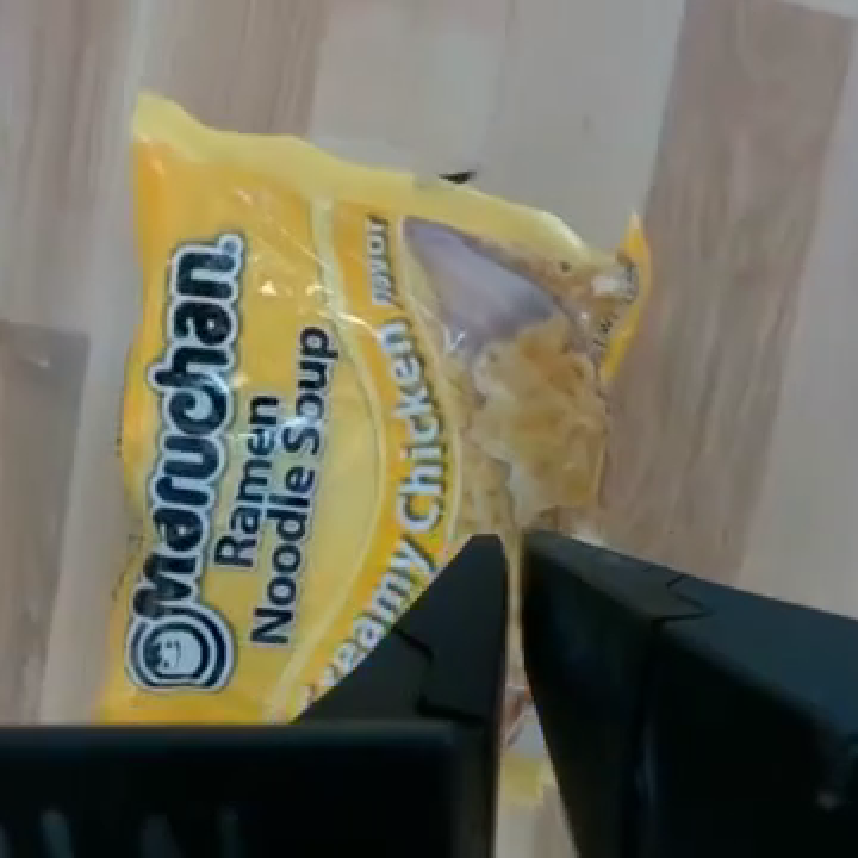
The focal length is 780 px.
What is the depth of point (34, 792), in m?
0.035
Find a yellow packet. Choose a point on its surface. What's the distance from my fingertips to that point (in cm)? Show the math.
Where the fingertips would meet: at (508, 572), depth ≈ 11.0 cm
Yellow packet: at (389, 322), depth ≈ 16.0 cm
Forward = object depth - fingertip depth = 16.0 - 11.0 = 5.0 cm
Right of the fingertips ≈ -2.0 cm
Down from the fingertips ≈ -4.3 cm
Straight-line distance = √(forward² + right² + down²) = √(5.0² + (-2.0)² + (-4.3)²) = 6.9 cm
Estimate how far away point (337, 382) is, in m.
0.159
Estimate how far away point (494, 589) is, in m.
0.085
